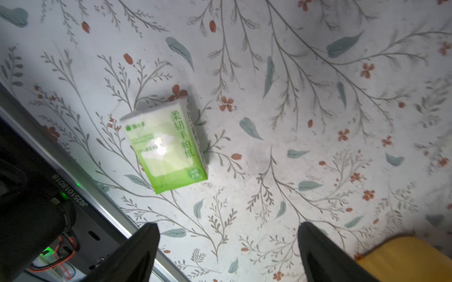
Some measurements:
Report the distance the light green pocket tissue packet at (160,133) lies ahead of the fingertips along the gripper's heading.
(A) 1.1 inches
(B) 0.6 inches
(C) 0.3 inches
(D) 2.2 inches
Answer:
(D) 2.2 inches
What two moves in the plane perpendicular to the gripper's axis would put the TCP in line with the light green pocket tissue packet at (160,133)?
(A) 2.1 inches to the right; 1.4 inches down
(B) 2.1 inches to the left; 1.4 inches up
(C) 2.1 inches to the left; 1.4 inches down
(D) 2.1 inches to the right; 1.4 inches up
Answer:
(B) 2.1 inches to the left; 1.4 inches up
